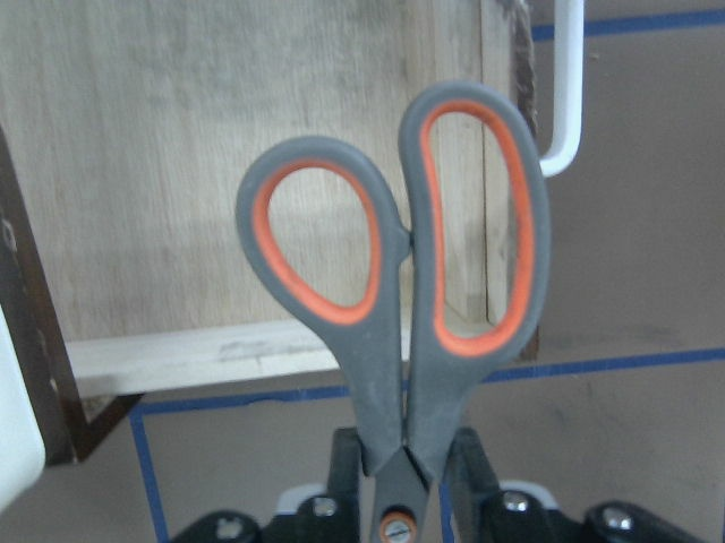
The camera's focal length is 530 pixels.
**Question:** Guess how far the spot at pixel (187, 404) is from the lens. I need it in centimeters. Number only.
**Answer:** 41.4

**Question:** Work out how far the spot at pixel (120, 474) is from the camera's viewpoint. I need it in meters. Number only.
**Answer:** 0.427

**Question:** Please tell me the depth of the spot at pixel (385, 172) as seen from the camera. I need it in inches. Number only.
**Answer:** 10.4

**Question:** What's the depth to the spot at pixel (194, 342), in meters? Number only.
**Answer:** 0.248

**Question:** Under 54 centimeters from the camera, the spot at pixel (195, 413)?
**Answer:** yes

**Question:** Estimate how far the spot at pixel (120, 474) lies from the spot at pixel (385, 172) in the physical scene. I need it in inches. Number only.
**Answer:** 13.4

